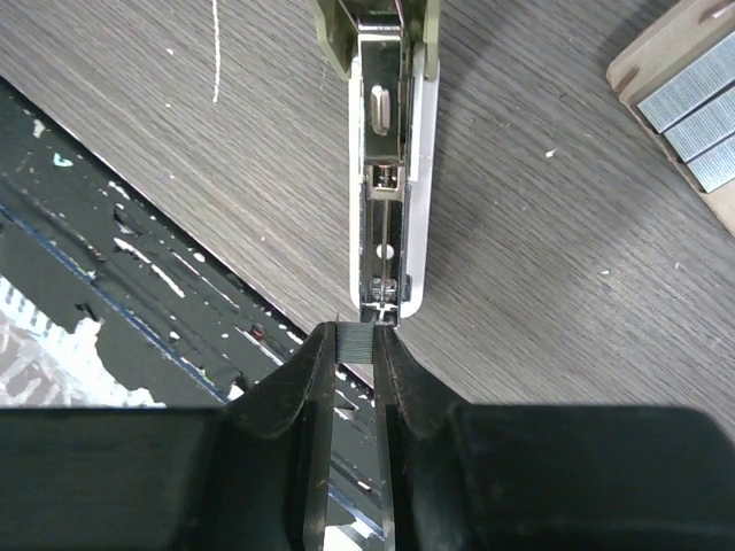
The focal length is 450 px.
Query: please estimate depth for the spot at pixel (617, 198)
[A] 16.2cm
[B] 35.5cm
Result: A
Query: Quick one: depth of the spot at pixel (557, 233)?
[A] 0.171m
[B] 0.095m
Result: A
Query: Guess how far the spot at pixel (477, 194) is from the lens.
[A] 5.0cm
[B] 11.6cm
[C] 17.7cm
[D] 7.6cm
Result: C
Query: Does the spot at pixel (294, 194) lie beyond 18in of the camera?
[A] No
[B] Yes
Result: A
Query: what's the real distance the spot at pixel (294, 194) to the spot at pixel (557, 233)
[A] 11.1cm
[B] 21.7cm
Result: A
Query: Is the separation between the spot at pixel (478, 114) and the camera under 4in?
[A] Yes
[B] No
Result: B
